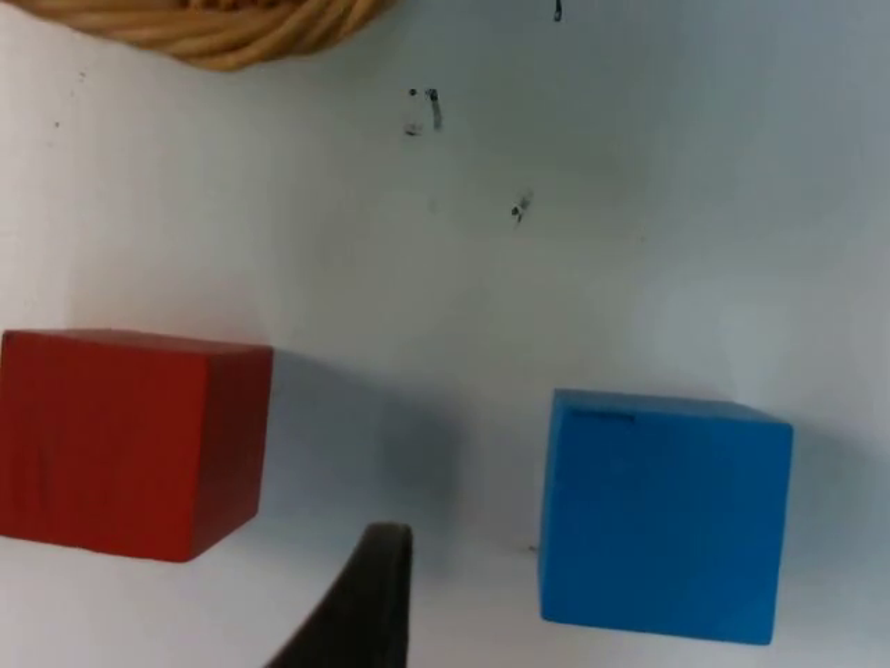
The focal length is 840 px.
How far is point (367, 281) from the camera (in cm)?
23.8
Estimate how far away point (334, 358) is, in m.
0.240
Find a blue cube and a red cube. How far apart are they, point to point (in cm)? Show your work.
Blue cube: pixel (666, 519), depth ~ 18.3 cm
Red cube: pixel (132, 439), depth ~ 19.3 cm
Difference across the image ~ 11.9 cm
Depth difference = 19.3 - 18.3 = 1.0 cm
Distance = sqrt(difference across the image**2 + depth difference**2) = sqrt(11.9**2 + 1.0**2) = 11.9 cm
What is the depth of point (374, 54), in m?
0.235
